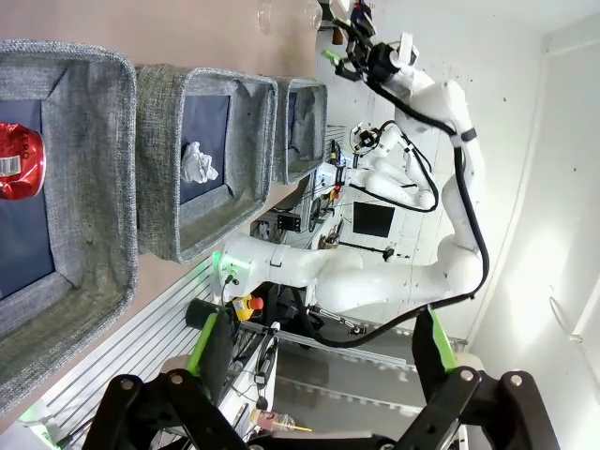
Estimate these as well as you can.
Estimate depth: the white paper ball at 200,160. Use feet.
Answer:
I'd say 1.5 ft.
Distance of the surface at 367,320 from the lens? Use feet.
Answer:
Estimated at 13.7 ft.
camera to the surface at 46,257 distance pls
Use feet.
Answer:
Looks like 0.8 ft.
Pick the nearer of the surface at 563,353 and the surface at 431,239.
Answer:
the surface at 563,353
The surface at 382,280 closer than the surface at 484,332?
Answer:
Yes
